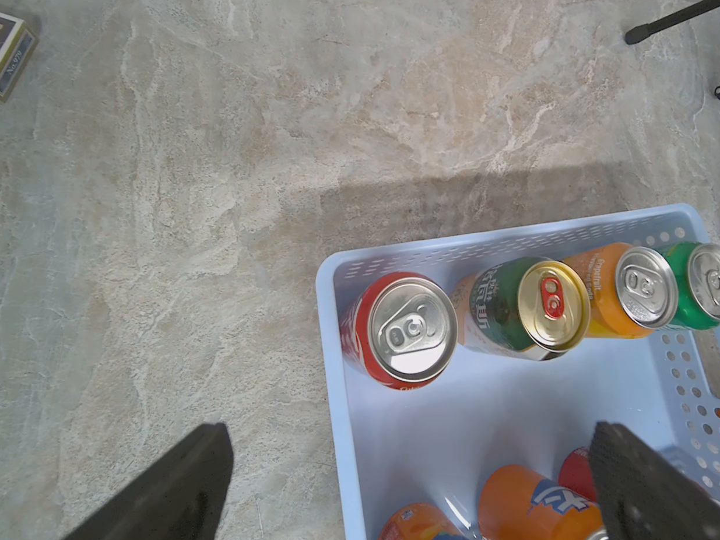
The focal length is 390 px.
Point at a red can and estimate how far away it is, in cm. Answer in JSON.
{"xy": [399, 322], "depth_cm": 21.7}
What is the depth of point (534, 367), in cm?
35.2
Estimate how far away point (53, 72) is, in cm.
30.2
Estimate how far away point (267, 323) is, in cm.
30.1
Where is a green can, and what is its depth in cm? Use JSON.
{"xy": [706, 266], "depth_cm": 29.1}
